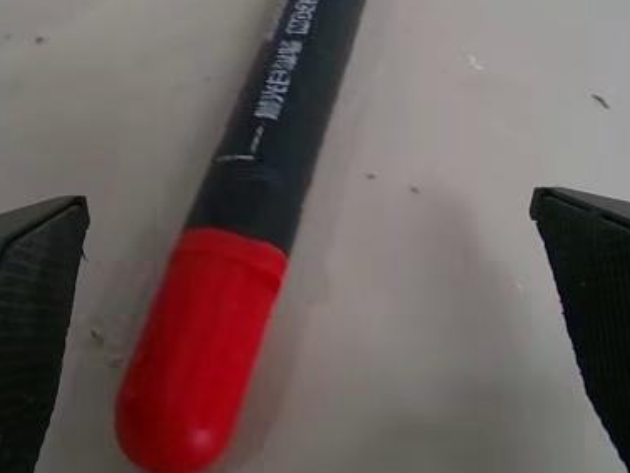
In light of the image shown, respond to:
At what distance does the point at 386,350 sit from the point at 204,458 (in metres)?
0.035

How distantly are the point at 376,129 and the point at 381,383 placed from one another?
0.054 m

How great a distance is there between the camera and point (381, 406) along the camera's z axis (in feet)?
0.345

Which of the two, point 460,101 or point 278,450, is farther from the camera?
point 460,101

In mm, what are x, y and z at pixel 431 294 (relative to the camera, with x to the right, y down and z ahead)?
(20, 10, 116)

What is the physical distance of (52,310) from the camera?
0.083 metres

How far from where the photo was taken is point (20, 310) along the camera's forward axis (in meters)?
0.073

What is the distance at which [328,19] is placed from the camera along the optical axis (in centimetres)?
13.1

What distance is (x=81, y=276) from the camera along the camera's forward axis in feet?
0.367

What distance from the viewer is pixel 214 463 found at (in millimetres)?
96

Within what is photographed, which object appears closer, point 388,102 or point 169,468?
point 169,468

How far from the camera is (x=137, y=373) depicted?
0.302 feet

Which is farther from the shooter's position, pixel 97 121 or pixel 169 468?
pixel 97 121

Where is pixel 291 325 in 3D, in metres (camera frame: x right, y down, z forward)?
(-0.004, 0.015, 0.112)

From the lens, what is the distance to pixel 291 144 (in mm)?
114

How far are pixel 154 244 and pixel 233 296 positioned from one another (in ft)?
0.088

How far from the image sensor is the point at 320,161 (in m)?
0.130

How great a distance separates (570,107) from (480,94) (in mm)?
20

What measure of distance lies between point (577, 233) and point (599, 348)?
0.016 meters

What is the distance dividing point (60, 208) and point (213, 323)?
0.027 m

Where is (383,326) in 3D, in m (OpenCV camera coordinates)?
(0.011, 0.015, 0.112)
